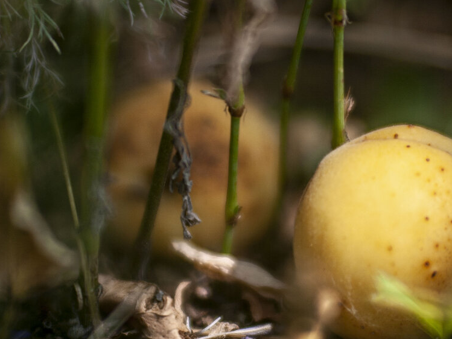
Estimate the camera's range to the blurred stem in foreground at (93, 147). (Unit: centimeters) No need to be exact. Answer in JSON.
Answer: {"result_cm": 17}
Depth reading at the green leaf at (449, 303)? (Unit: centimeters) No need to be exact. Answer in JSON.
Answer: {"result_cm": 18}
